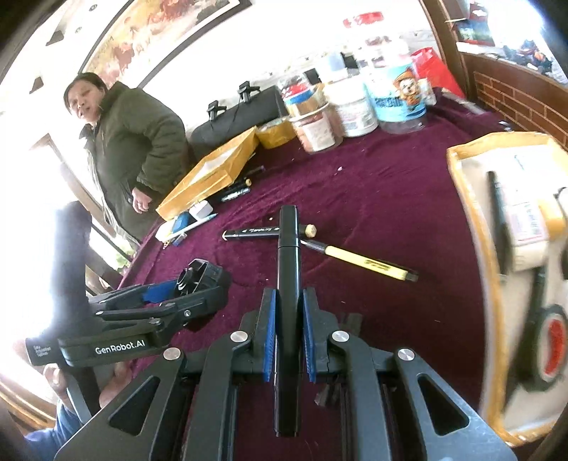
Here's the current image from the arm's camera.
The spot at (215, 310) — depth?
approx. 15.5 cm
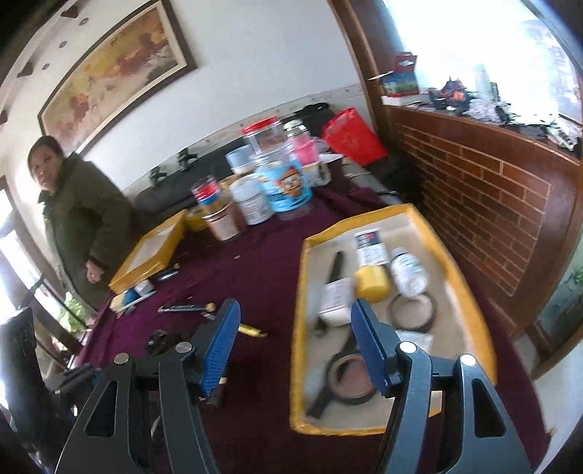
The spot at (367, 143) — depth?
approx. 104.6 cm
